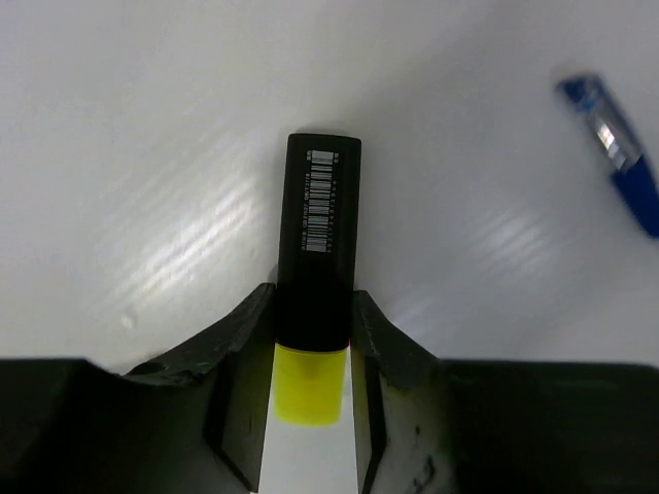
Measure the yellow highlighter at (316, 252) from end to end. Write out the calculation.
Actual span ≈ 10.1 cm
Endpoints: (305, 424), (325, 135)
Apparent span = √((325 - 305)² + (424 - 135)²) = 290 px
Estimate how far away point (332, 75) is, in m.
0.131
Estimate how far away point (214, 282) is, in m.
0.150
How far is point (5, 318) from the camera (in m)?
0.154
